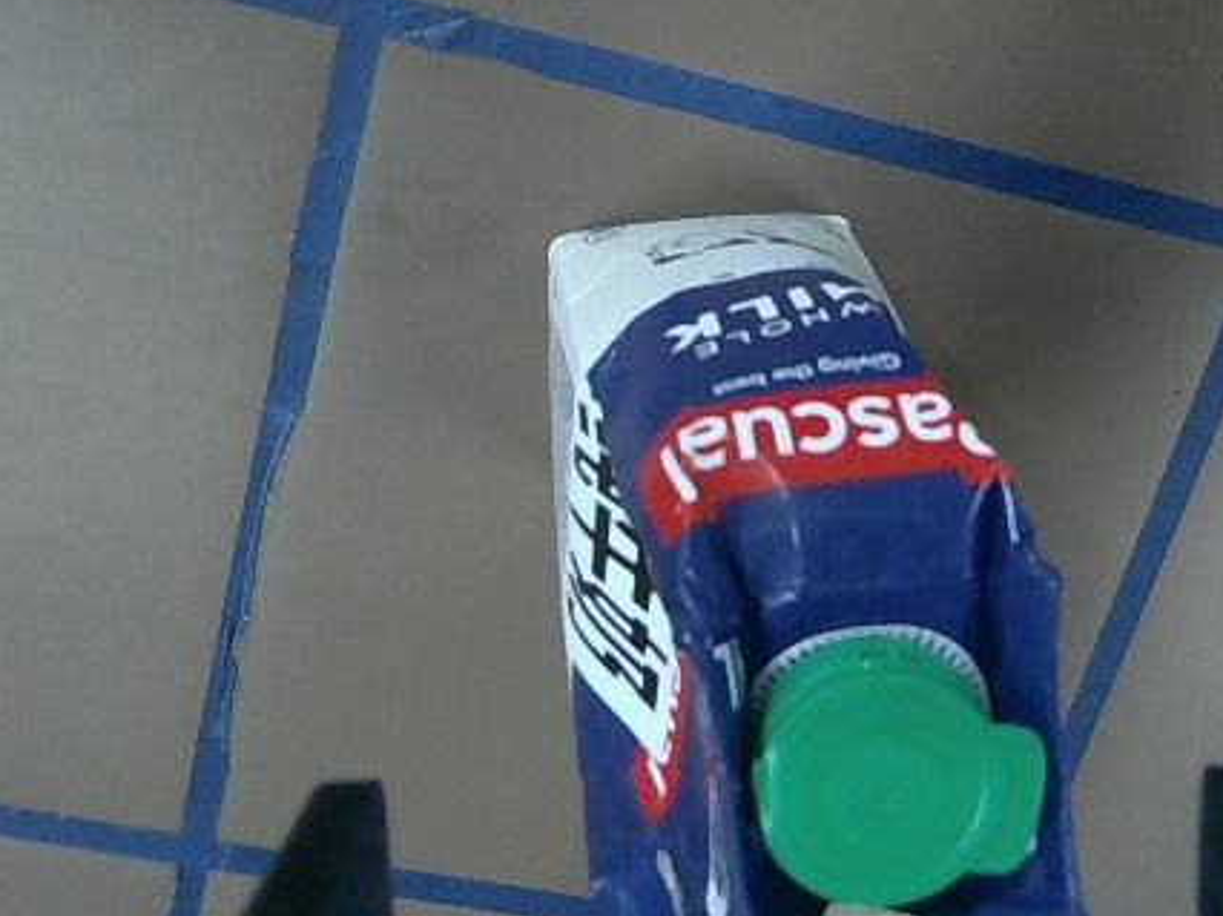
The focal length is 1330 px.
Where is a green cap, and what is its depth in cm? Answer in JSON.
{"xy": [894, 788], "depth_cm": 15.6}
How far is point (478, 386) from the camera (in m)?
0.334
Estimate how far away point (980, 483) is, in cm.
16.9
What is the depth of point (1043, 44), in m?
0.319
